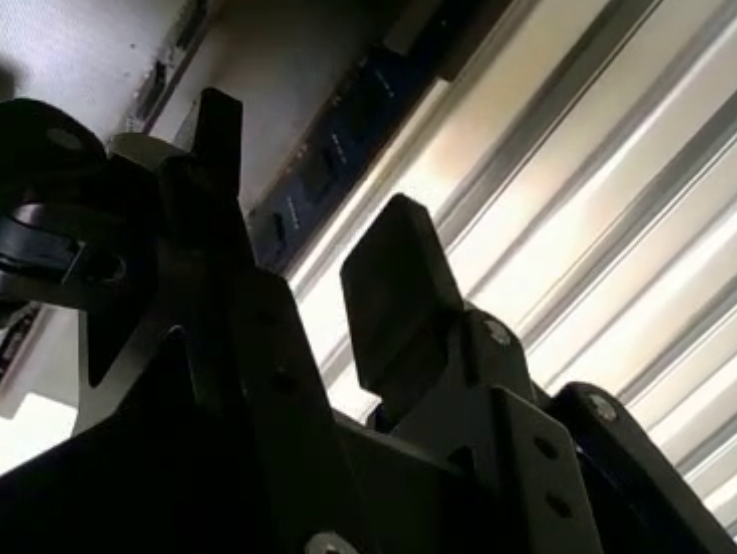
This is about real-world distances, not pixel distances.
Based on this photo, what's the distance between the point at (296, 147) and the point at (260, 286)? A rough figure will do.
About 77 millimetres.
Pick the farther one: the point at (165, 157) or the point at (260, 286).
The point at (165, 157).
Report the depth value at the point at (87, 324). A rough figure will do.
About 113 millimetres.
From where this photo was taken, how far away is the point at (440, 422)? A rough figure will do.
About 108 millimetres.
Between the point at (440, 422) and the point at (378, 348), what's the distance? A rough figure will do.
About 28 millimetres.
From this vantage point, how far off is the point at (296, 147)? A rough figure will do.
About 164 millimetres.
Between the point at (137, 41) and the point at (165, 157), what's the distance? A rough figure will do.
About 43 millimetres.
distance from camera to the point at (378, 348)? A rough figure will do.
About 134 millimetres.
